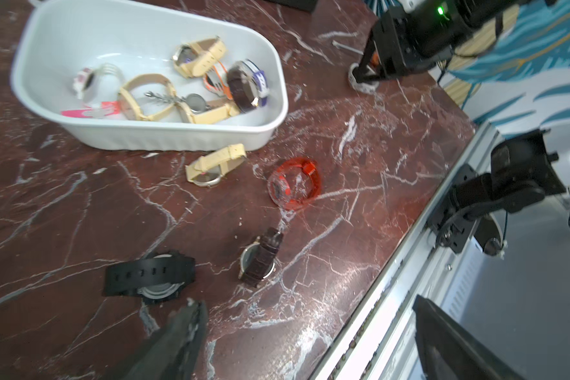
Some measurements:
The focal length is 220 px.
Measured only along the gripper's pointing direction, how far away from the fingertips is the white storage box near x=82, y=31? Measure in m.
0.24
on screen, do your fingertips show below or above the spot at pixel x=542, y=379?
above
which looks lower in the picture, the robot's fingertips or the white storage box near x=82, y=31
the robot's fingertips
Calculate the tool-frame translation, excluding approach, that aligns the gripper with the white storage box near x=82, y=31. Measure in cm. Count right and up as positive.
-26, 12
